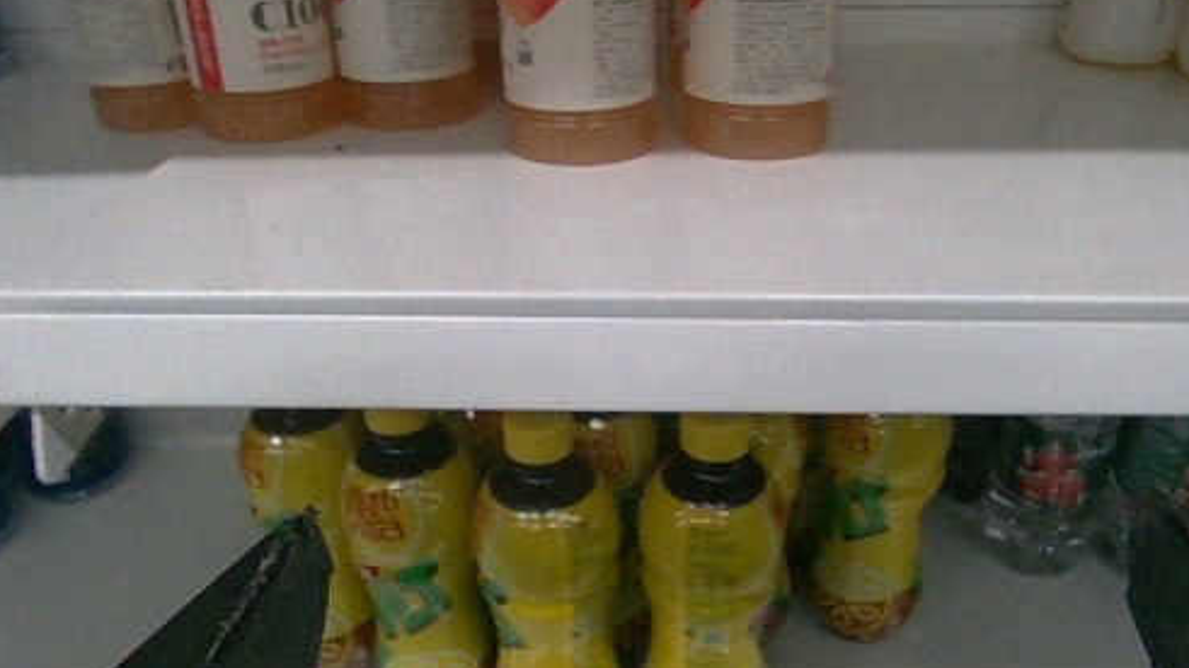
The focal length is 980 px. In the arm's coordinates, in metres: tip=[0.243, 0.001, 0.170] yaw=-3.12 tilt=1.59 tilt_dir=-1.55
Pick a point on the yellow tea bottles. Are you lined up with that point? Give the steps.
Yellow tea bottles: pixel (543, 582)
Spot straight below the gripper: below the image
Error right in the image ≈ -0.049 m
Error up in the image ≈ 0.237 m
Image right, in the arm's axes = (cos(yaw), sin(yaw)) = (cos(-3.12), sin(-3.12)) = (-1.000, -0.022)
Image up, in the arm's axes = (-sin(yaw), cos(yaw)) = (0.022, -1.000)
Move = error right · image right + error up · image up = -0.049 · (-1.000, -0.022) + 0.237 · (0.022, -1.000) = (0.054, -0.236) m
New position = tip + move = (0.243, 0.001) + (0.054, -0.236) = (0.297, -0.235) m
Distance to move = √(0.054² + (-0.236)²) = 0.242 m
Lined up (within 0.02 m)? 0.242 ≥ 0.02, so no
